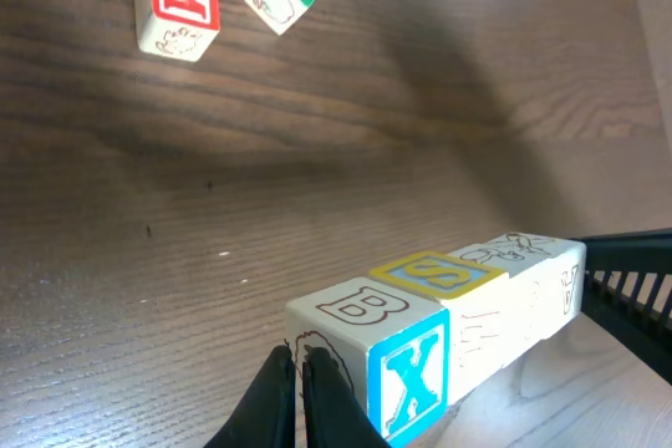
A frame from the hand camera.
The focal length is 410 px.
> In the approach direction, what's the distance between the fingertips and the block @ (178, 24), in m?
0.126
> Along the hand's up/down axis, how far is the block @ (178, 24) from the gripper's pointing line, in m? Use signs: + is up.
0.074
> Whether the block @ (178, 24) is to the gripper's right.
No.
